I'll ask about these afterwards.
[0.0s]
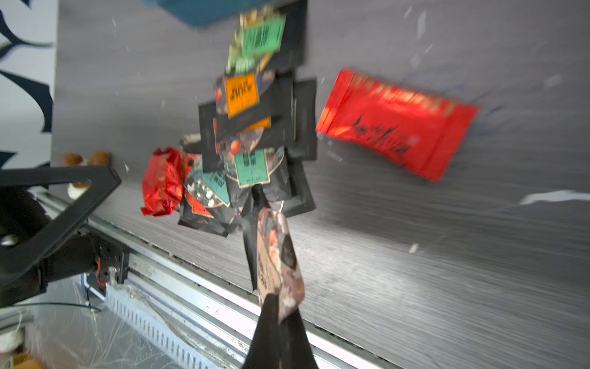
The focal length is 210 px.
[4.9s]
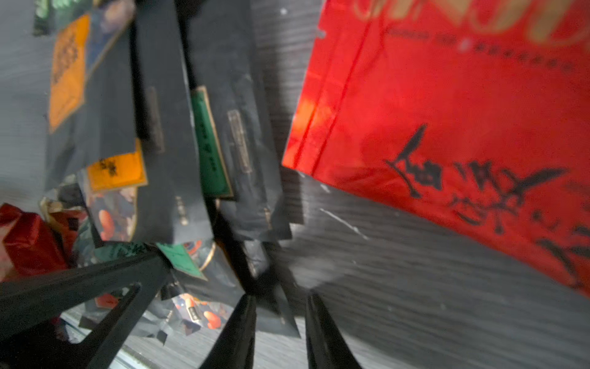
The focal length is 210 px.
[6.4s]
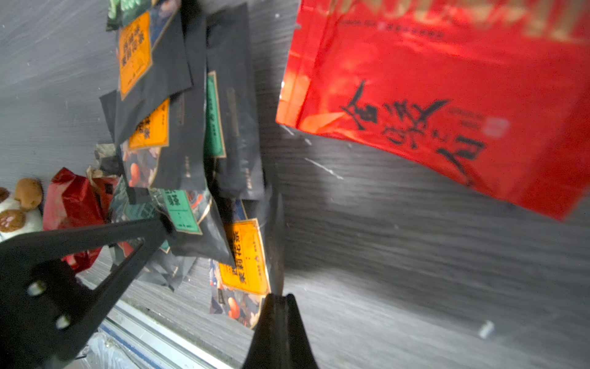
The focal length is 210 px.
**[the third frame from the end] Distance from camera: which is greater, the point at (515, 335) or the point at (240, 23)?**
the point at (240, 23)

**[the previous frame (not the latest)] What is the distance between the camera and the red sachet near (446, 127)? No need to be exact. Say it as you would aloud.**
two inches

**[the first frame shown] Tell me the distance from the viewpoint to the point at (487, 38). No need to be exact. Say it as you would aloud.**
six inches

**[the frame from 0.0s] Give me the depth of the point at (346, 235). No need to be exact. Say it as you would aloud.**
eight inches

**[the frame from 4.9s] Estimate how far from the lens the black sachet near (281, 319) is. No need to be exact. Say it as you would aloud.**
four inches

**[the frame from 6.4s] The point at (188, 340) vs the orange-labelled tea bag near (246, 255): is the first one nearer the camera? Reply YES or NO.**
NO

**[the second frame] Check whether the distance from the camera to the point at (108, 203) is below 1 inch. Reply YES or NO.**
NO

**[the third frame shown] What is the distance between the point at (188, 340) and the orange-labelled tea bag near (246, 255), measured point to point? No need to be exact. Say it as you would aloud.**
seven inches

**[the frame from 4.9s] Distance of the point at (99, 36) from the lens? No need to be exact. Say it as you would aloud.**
three inches

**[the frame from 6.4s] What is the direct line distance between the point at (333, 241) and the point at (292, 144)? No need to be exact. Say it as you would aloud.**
two inches

